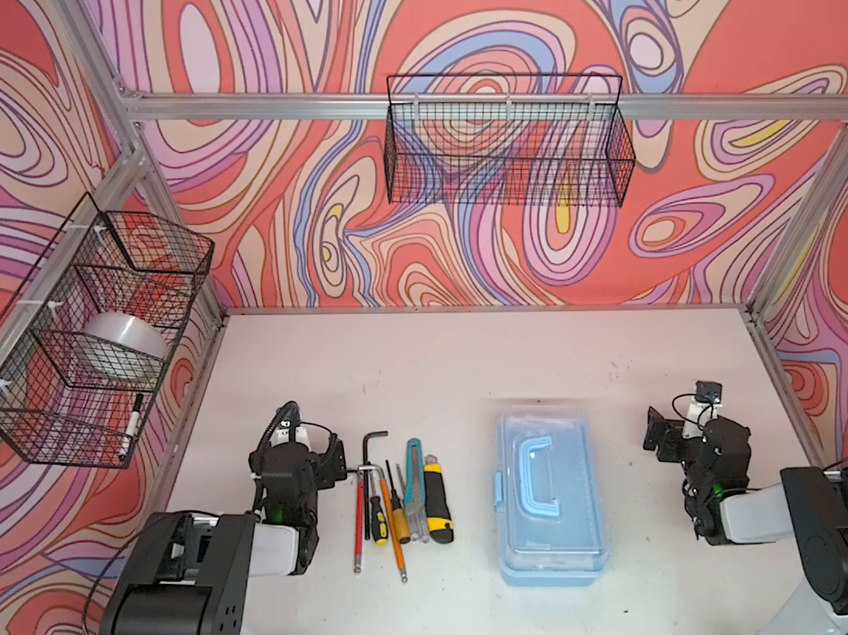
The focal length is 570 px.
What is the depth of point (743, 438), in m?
0.76
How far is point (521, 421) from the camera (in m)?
0.95
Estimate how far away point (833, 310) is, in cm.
103.0
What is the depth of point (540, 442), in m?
0.88
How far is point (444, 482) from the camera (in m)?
0.97
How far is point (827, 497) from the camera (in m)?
0.53
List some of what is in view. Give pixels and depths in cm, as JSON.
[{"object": "red handled hex key", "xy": [359, 498], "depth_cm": 93.9}, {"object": "orange handled hex key", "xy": [381, 478], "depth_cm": 97.2}, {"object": "teal utility knife", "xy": [415, 461], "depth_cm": 98.4}, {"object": "clear tool box lid", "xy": [548, 500], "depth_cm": 81.5}, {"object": "blue plastic tool box", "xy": [549, 507], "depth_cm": 81.1}, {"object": "orange handled screwdriver", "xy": [402, 515], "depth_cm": 90.7}]
